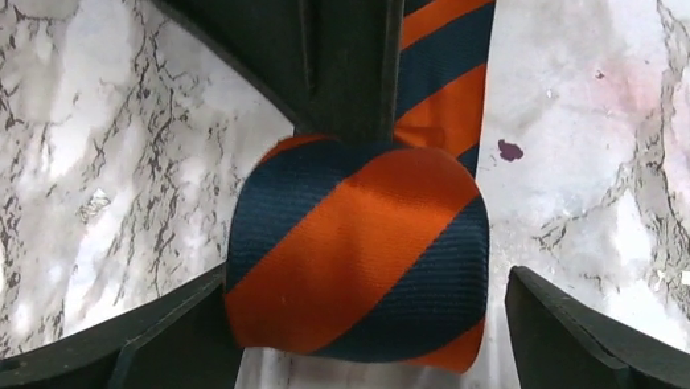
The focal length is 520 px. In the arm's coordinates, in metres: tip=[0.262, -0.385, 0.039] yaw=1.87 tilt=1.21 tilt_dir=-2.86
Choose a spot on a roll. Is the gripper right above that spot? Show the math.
Roll: at (354, 256)
Going straight down, the gripper lands at: (375, 280)
Error right in the image ≈ -0.005 m
Error up in the image ≈ -0.002 m
Image right, in the arm's axes = (cos(yaw), sin(yaw)) = (cos(1.87), sin(1.87)) = (-0.295, 0.956)
Image up, in the arm's axes = (-sin(yaw), cos(yaw)) = (-0.956, -0.295)
Move = error right × image right + error up × image up = -0.005 × (-0.295, 0.956) + (-0.002) × (-0.956, -0.295) = (0.003, -0.004) m
Goal = tip + move = (0.262, -0.385) + (0.003, -0.004) = (0.265, -0.389) m
Distance to move = √(0.003² + (-0.004)²) = 0.005 m
Lined up (within 0.02 m)? 0.005 < 0.02, so yes
